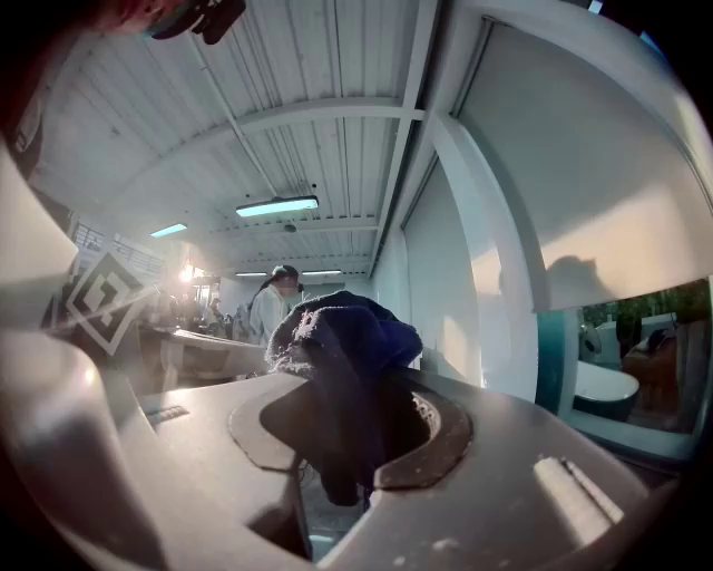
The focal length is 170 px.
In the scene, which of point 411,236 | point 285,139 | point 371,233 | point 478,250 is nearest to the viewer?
point 478,250

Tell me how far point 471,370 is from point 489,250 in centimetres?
83.3

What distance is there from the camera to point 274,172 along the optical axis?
1.804m

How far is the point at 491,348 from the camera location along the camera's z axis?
25.73 inches

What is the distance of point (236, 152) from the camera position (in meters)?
1.388

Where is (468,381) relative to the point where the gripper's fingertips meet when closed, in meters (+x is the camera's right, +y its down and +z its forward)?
(0.812, 0.633, 0.882)

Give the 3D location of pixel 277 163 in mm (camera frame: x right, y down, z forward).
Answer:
(-944, -1485, 1676)

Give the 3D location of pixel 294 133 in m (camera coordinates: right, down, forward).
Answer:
(-0.632, -1.575, 1.333)

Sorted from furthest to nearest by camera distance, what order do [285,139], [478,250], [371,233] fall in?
[371,233]
[285,139]
[478,250]

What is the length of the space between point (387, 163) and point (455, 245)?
4.484 feet

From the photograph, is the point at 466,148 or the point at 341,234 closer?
the point at 466,148

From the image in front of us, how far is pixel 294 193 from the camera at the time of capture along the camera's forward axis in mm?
2229

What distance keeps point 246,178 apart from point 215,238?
2045mm

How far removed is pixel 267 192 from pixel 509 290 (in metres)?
2.846

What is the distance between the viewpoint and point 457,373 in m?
1.140

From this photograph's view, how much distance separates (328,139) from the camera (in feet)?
4.793

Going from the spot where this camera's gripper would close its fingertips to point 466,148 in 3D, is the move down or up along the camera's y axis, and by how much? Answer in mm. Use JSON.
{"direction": "up", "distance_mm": 915}

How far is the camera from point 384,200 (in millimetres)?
2171

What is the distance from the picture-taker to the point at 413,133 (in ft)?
4.241

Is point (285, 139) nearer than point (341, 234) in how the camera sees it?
Yes

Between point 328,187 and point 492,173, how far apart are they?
203.3 centimetres

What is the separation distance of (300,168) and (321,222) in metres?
1.124

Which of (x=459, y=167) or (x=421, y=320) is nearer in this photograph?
(x=459, y=167)

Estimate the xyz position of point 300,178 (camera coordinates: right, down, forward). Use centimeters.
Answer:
(-74.4, -142.9, 197.6)

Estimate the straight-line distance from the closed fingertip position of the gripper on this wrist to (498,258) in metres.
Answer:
0.850

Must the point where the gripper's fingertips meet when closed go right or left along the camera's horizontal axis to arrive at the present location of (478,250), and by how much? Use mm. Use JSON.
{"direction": "right", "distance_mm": 643}

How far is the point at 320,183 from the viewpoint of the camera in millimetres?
2088
